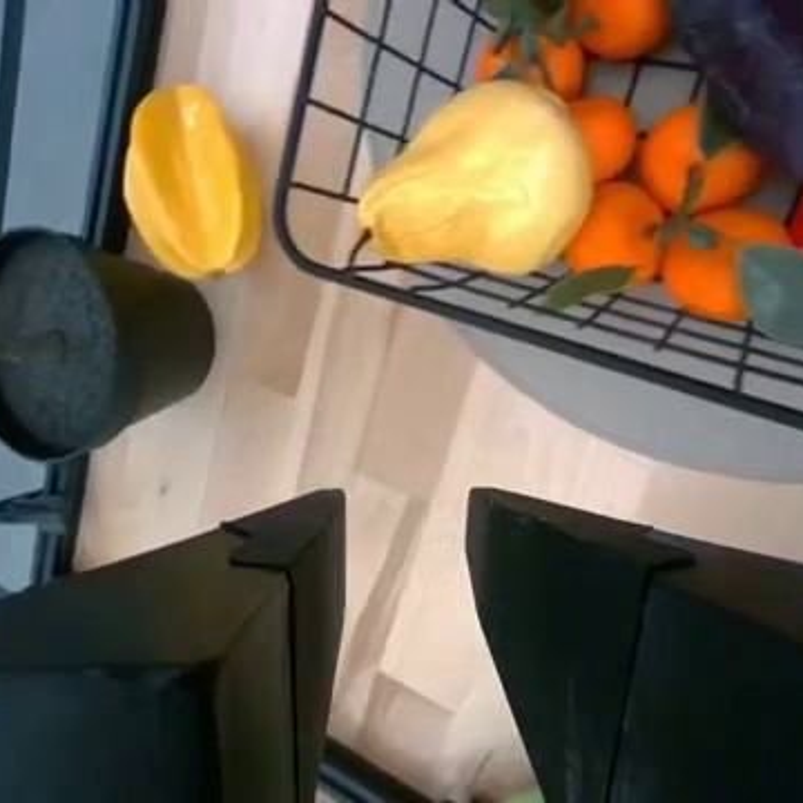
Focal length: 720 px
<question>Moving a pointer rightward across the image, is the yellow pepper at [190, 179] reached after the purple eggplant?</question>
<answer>no</answer>
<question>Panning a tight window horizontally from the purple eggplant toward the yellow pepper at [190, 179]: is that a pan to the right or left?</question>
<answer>left</answer>
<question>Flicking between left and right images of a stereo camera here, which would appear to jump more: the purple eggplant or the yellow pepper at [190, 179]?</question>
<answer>the purple eggplant</answer>
